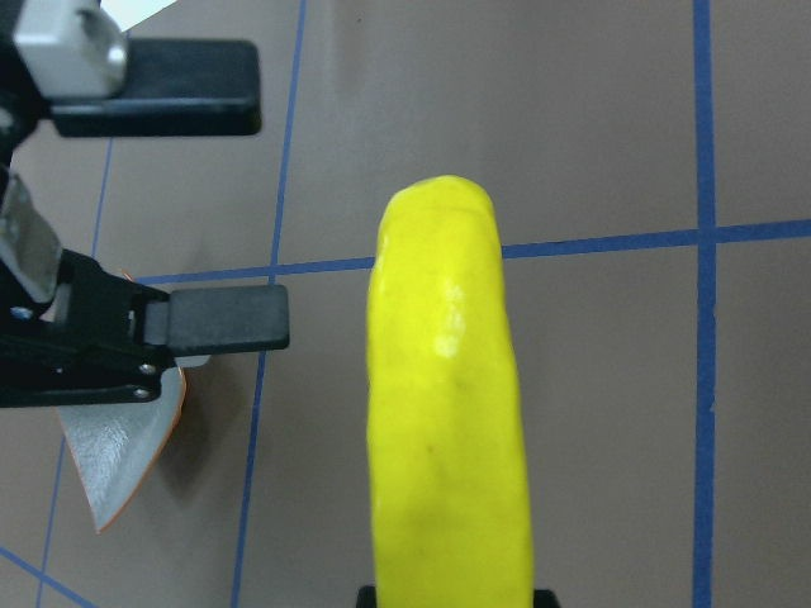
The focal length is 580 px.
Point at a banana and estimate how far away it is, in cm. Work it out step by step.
Pixel: (451, 531)
Edges: (369, 399), (519, 389)
Apparent span = √((519 - 369)² + (399 - 389)²) = 150 px
Real span ≈ 3.4 cm
Distance from the camera = focal length · real span / apparent span = 580 · 3.4 / 150 = 13.1 cm
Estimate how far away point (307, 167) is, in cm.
58.7
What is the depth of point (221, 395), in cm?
61.2
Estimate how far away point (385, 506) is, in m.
0.127
